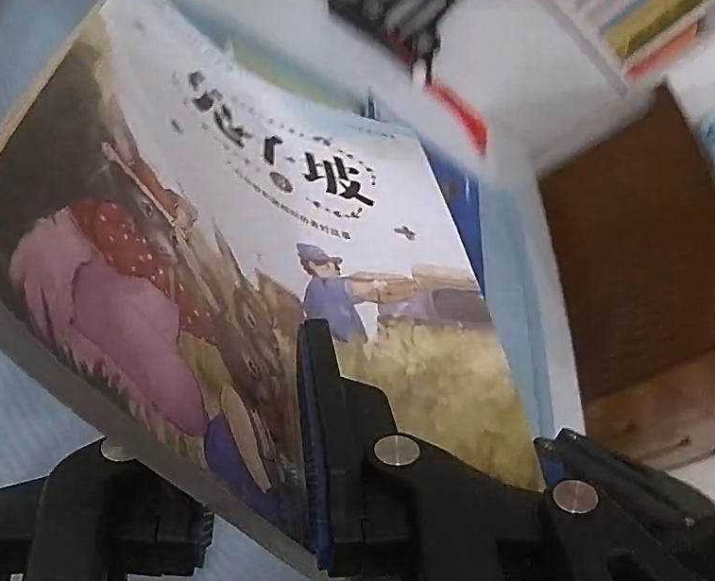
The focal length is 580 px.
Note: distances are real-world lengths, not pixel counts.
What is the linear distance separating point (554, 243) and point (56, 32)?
0.705 m

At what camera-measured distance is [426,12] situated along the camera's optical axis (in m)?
0.583

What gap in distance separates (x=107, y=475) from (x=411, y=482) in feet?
0.147

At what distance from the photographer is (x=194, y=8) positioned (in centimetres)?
40.1

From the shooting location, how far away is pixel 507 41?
0.639 m

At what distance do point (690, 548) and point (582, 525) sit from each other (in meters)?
0.142

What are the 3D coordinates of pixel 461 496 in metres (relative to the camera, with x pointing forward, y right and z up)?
(0.082, 0.016, -0.031)

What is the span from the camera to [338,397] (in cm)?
10.7

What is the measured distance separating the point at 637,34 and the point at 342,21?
1.424 feet

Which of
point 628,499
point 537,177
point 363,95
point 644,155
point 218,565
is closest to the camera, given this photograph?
point 628,499

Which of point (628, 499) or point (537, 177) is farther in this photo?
point (537, 177)

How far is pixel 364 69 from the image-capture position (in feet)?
1.826

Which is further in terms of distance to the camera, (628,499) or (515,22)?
(515,22)

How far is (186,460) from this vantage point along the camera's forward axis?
0.083 m

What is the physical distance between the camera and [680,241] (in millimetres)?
653

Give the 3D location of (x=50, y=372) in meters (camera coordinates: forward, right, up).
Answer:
(0.074, -0.043, -0.013)

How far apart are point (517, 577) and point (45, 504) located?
0.070 meters

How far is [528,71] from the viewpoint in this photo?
2.248ft

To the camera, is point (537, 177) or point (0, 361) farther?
point (537, 177)

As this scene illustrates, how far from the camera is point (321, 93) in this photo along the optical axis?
46.7 cm

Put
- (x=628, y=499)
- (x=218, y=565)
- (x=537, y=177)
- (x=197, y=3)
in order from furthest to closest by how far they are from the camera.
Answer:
1. (x=537, y=177)
2. (x=197, y=3)
3. (x=218, y=565)
4. (x=628, y=499)

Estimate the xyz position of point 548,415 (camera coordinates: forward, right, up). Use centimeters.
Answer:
(55.0, 19.1, -12.8)
